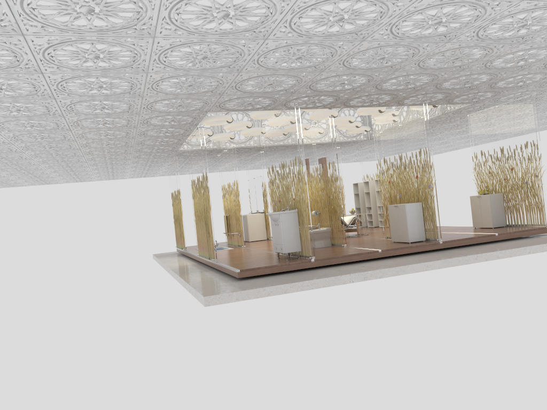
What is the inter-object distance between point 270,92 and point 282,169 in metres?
1.44

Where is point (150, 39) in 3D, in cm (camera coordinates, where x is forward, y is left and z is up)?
(502, 130, 175)

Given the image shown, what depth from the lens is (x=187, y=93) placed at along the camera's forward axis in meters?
7.30

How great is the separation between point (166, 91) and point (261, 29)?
2.53 metres

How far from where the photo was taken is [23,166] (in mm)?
13347

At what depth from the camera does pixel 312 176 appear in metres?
10.4

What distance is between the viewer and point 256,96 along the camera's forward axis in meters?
7.94

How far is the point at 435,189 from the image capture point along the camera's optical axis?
8.54 meters

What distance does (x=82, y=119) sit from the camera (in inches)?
329

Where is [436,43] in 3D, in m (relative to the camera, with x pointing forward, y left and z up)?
(6.12, -2.11, 2.09)

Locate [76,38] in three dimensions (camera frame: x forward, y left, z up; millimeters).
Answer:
(4788, 1995, 1682)

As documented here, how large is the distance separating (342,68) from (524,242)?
466cm

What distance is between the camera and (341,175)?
48.3ft

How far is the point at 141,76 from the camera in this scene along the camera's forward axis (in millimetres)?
6220

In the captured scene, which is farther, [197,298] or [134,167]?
[134,167]

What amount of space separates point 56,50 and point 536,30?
5756 millimetres

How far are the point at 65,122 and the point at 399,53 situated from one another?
228 inches

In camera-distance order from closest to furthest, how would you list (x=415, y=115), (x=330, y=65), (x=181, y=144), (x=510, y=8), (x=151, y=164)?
1. (x=510, y=8)
2. (x=330, y=65)
3. (x=415, y=115)
4. (x=181, y=144)
5. (x=151, y=164)

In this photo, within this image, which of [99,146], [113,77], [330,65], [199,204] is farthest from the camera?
[99,146]

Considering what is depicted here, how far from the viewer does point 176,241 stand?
14635 millimetres

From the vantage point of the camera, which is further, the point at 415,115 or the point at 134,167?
the point at 134,167

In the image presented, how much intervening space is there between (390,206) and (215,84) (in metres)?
4.23
